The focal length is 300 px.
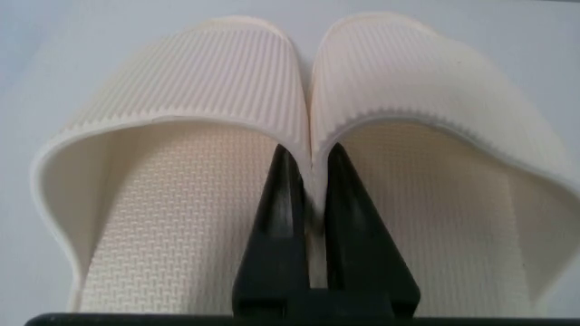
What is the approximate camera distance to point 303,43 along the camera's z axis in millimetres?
181

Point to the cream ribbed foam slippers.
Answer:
(227,100)

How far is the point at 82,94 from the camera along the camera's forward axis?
201 mm
